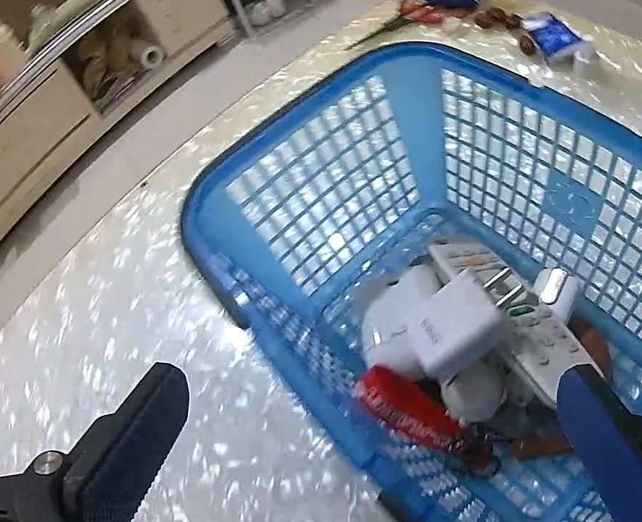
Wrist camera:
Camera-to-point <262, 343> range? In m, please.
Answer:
~0.176 meters
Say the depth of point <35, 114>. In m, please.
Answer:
~1.265 meters
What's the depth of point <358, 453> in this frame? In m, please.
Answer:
~0.140 meters
